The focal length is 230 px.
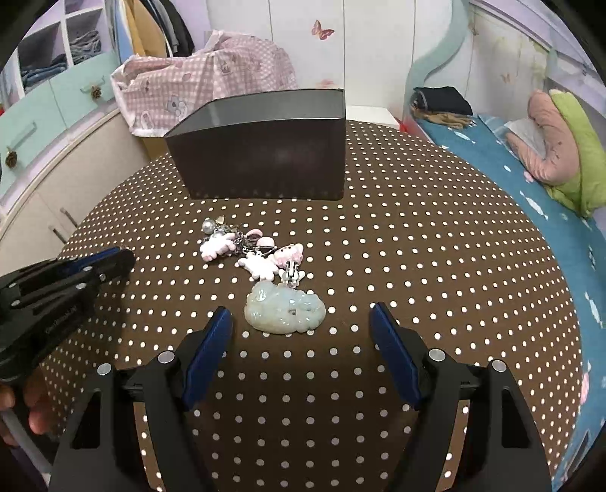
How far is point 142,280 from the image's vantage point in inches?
5.89

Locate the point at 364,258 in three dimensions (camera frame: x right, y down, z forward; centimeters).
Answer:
(4.3, 0.4, 14.5)

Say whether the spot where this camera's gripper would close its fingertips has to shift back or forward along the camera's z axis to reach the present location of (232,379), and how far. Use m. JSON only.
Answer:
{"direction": "back", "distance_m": 0.024}

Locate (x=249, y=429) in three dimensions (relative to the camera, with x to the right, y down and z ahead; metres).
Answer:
(-0.024, 0.087, 0.088)

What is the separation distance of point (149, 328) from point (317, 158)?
16.2cm

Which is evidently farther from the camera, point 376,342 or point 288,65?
point 288,65

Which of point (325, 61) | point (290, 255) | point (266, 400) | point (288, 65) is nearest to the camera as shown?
point (266, 400)

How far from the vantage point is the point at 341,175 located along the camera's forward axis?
0.165 metres

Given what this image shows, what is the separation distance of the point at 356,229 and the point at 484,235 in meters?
0.113

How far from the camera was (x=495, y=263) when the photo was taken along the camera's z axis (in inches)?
5.10

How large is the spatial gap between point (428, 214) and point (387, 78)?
1.386 meters

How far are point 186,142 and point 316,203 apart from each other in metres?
0.115

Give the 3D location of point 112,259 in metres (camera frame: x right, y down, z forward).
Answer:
(-0.137, 0.006, 0.133)

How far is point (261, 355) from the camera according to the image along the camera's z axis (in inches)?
4.46

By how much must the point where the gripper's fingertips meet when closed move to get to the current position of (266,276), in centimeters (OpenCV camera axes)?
(-1.9, -2.2, 0.7)

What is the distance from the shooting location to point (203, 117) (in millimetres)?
193

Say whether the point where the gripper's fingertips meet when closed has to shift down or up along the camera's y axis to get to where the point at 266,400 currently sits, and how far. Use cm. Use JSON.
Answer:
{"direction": "down", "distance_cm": 3.7}

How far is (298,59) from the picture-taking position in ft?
3.303

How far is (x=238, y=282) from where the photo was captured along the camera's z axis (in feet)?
0.467

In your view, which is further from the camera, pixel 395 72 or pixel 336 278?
pixel 395 72

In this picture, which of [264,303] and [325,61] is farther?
[325,61]

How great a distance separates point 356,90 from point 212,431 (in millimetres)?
1538

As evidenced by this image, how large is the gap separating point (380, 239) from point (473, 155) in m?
1.015

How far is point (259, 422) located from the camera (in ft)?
0.298

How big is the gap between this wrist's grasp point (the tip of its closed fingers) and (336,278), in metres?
0.032

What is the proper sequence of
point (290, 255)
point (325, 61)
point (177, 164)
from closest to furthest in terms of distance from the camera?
point (290, 255) → point (177, 164) → point (325, 61)

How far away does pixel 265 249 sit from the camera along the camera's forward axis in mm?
150
